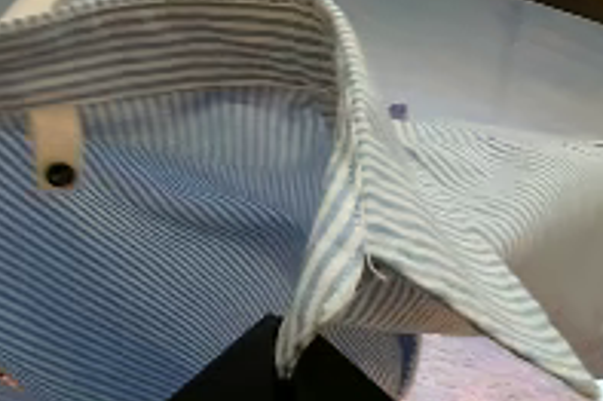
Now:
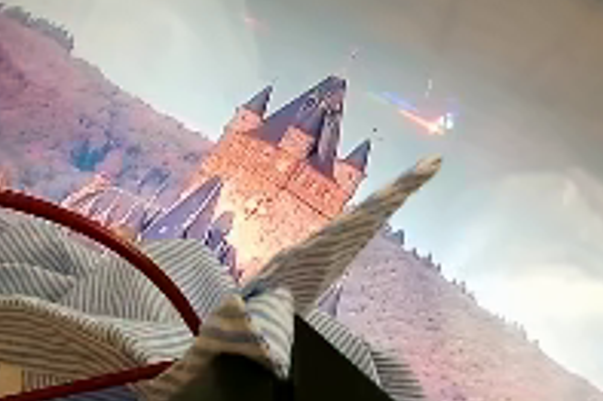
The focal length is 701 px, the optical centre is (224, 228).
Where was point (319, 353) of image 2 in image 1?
on the gripper
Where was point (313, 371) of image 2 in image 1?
on the gripper
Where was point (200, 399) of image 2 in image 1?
on the gripper
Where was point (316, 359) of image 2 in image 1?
on the gripper
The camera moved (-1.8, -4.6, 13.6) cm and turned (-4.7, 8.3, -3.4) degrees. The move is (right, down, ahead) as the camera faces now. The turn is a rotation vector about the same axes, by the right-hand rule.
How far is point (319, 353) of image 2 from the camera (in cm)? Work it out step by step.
Match in image 1: it moves with the camera, so can't triangulate
Depth: about 13.9 cm
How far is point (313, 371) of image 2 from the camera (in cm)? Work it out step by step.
Match in image 1: it moves with the camera, so can't triangulate
Depth: about 13.1 cm
